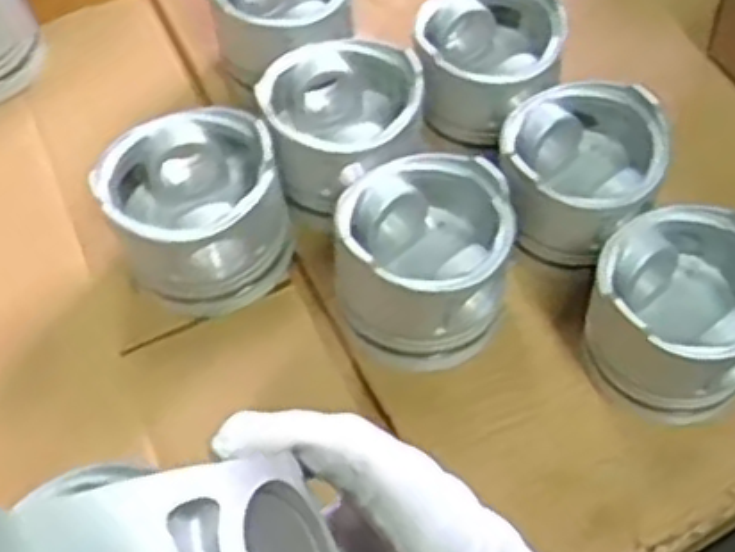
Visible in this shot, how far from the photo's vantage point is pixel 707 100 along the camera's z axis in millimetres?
762

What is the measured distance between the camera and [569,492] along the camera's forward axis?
582 mm

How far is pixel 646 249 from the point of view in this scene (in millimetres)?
591

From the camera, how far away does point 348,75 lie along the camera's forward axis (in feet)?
2.256

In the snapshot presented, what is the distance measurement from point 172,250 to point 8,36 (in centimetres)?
25.7

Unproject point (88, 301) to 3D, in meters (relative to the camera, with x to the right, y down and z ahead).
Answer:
(-0.175, 0.015, 0.682)

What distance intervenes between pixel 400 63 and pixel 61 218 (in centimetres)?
25.3

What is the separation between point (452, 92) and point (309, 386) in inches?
8.47

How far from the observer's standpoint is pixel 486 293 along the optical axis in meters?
0.601

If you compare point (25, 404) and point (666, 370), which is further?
point (25, 404)

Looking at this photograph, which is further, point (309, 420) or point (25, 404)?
point (25, 404)

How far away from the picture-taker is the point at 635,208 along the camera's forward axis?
0.610 m

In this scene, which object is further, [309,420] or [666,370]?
[666,370]

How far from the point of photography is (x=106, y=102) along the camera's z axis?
78.6cm

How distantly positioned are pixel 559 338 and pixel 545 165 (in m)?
0.117

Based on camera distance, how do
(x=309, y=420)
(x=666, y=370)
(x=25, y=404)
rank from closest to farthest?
(x=309, y=420) < (x=666, y=370) < (x=25, y=404)

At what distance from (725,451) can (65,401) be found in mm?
391

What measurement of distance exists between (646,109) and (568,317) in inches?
5.51

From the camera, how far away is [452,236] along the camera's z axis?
652mm

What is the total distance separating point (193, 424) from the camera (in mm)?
627

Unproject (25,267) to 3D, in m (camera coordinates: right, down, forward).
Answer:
(-0.221, -0.007, 0.705)

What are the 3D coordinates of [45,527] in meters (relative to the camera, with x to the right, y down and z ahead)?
(-0.082, 0.064, 0.280)

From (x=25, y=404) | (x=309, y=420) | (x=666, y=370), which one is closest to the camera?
(x=309, y=420)
